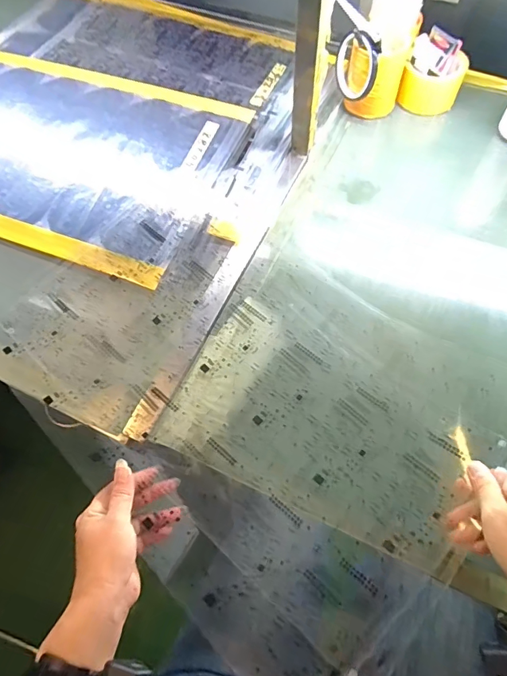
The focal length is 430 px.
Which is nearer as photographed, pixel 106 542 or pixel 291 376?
pixel 106 542

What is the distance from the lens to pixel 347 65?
2.162ft

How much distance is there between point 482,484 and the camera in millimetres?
399

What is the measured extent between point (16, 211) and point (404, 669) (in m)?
0.768

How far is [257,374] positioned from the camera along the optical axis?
1.686 feet

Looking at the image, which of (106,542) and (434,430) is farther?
(434,430)

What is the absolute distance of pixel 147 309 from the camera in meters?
0.550

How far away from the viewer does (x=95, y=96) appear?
72.2cm

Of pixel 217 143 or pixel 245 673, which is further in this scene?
pixel 217 143

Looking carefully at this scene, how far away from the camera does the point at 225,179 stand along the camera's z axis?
630 millimetres

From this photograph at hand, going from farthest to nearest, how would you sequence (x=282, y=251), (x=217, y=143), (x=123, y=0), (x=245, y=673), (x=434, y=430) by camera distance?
(x=123, y=0) → (x=217, y=143) → (x=282, y=251) → (x=434, y=430) → (x=245, y=673)

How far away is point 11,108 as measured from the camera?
0.732m

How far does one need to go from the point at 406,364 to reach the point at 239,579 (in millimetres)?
292

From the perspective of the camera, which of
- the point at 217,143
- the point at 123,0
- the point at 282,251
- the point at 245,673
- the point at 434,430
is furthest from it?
the point at 123,0

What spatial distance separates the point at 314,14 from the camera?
0.489 metres

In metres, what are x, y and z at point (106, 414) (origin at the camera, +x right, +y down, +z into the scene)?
(-0.165, 0.086, 0.486)

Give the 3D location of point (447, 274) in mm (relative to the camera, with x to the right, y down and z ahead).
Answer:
(259, -85, 575)

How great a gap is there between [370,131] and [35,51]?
24.92 inches

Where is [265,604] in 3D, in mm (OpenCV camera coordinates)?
(11, 253, 409)

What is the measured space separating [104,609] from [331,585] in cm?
20.7

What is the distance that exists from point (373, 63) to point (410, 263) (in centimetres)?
29.1

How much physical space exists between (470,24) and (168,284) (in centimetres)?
67.4

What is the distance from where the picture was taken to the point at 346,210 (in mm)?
629
